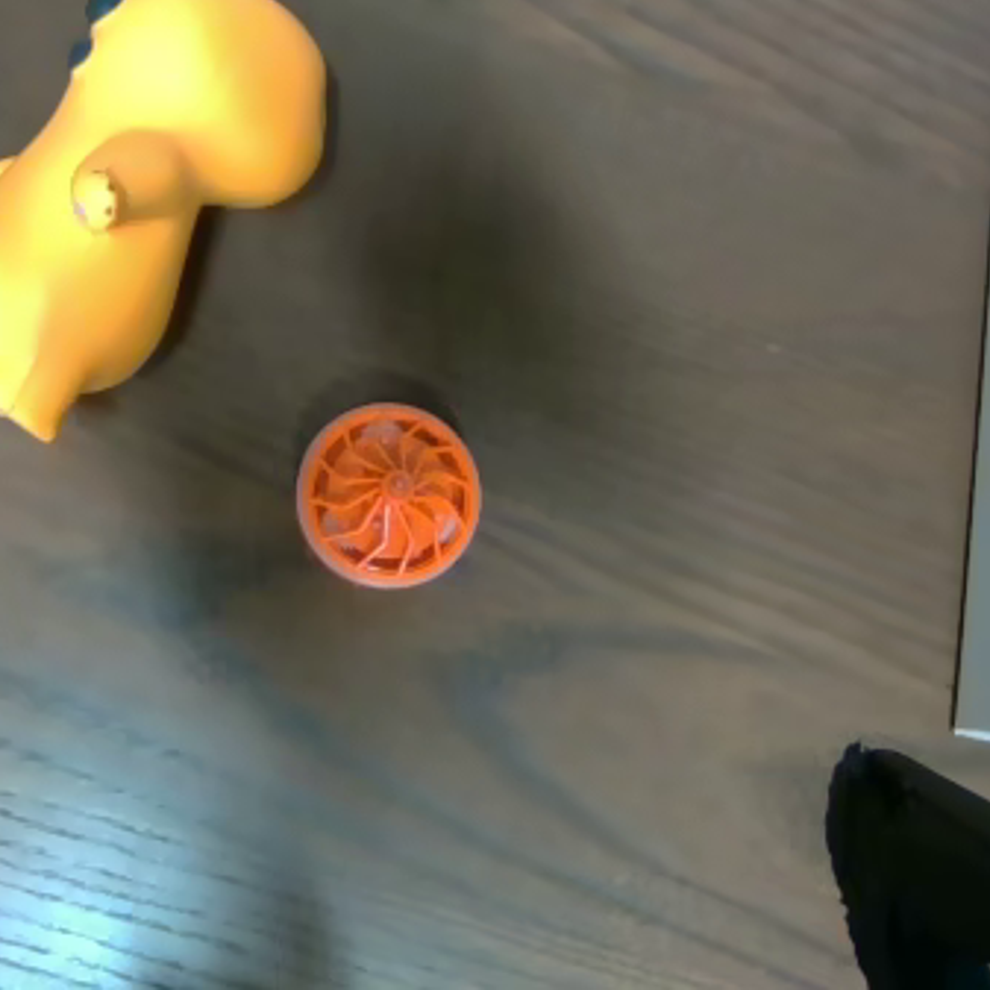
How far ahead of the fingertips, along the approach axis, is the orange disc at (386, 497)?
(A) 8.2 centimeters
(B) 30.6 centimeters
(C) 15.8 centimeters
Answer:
(C) 15.8 centimeters
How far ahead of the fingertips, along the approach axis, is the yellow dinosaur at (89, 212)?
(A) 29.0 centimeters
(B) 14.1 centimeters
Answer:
(B) 14.1 centimeters
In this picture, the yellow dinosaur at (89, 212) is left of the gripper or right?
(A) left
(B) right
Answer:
(A) left
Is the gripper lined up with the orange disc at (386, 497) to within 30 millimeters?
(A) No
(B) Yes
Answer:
(A) No
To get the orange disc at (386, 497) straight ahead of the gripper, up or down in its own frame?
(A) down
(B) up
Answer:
(A) down
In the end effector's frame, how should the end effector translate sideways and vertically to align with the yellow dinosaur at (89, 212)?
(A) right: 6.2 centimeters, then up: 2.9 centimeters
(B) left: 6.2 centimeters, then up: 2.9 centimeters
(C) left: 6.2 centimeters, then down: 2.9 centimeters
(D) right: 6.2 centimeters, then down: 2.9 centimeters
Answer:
(B) left: 6.2 centimeters, then up: 2.9 centimeters
